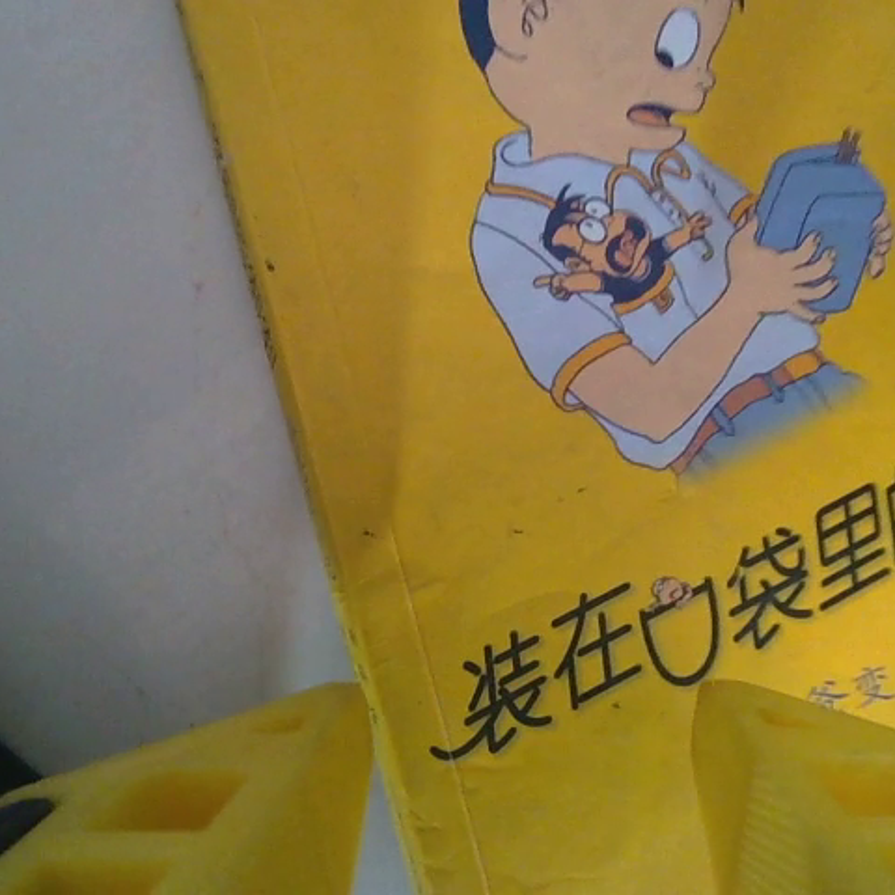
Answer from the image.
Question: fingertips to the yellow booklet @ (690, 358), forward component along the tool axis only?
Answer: about 4.5 cm

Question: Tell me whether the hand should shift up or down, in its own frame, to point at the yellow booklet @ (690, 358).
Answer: up

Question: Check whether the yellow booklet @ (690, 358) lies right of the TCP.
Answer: yes

